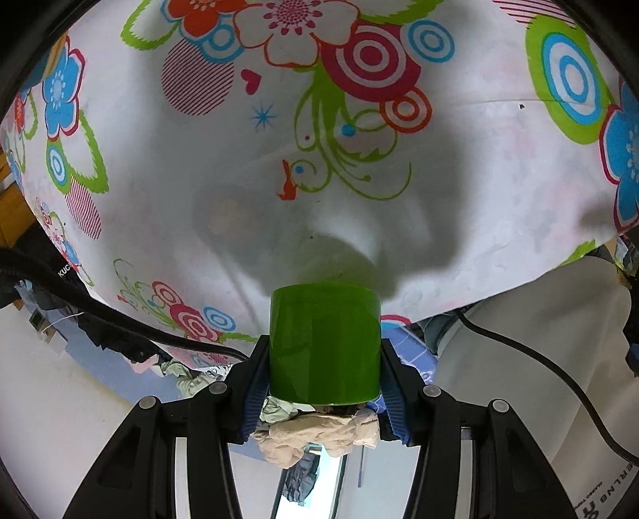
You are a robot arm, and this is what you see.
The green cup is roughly 5 centimetres across.
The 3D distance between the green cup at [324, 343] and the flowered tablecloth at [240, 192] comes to 7 centimetres.
